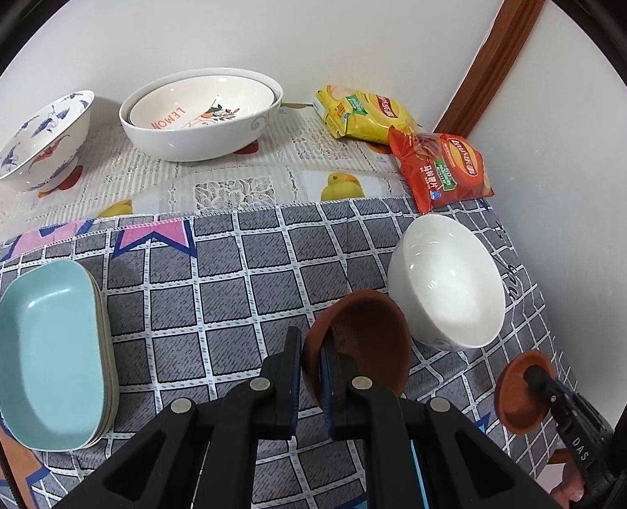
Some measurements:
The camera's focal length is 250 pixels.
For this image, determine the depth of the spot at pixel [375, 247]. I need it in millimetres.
Around 249 mm

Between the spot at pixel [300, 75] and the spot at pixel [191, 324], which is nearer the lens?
The spot at pixel [191, 324]

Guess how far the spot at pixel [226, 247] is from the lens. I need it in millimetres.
Around 207 mm

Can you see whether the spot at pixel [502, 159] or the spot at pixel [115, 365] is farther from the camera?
The spot at pixel [502, 159]

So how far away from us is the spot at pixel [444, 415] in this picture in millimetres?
Around 55 mm

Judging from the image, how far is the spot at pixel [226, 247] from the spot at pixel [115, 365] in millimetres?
Around 133 mm

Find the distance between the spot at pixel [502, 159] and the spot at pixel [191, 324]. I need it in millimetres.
Around 631 mm

